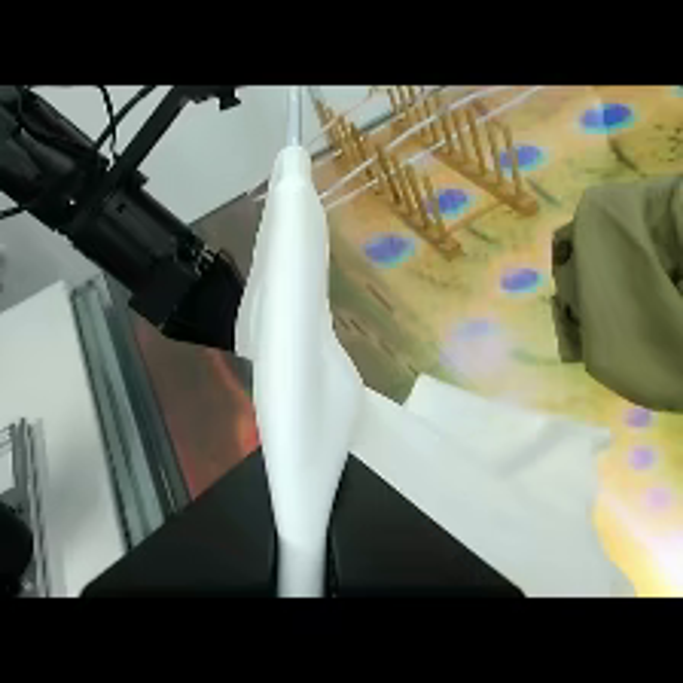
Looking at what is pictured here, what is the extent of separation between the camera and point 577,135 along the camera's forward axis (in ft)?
2.889

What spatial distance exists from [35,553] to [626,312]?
0.601 metres

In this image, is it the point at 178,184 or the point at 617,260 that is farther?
the point at 178,184

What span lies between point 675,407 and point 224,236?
2.447ft

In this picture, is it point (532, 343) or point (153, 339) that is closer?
point (532, 343)

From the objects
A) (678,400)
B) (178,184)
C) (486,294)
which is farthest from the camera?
(178,184)

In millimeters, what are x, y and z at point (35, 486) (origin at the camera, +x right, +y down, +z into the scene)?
(-301, 125, 805)

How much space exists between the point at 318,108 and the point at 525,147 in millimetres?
377

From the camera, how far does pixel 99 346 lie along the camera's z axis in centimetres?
101.2

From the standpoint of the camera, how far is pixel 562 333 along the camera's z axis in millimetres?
647

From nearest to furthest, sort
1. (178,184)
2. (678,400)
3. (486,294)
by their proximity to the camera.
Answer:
(678,400) → (486,294) → (178,184)

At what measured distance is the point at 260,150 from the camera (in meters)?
1.154

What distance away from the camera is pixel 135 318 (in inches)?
40.72

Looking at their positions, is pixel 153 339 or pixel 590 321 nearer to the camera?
pixel 590 321

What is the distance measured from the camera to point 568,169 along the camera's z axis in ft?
2.750

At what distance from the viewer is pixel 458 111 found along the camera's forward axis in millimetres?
1015

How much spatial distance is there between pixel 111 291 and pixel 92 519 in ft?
1.604

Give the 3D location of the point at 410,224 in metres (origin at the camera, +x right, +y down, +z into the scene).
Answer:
(0.144, -0.195, 0.886)

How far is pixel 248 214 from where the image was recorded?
1132mm

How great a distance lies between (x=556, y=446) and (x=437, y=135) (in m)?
0.606

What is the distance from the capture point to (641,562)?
0.472 meters

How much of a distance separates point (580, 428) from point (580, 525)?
0.300 feet

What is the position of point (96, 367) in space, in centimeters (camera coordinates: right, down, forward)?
(-27.9, -1.4, 97.1)
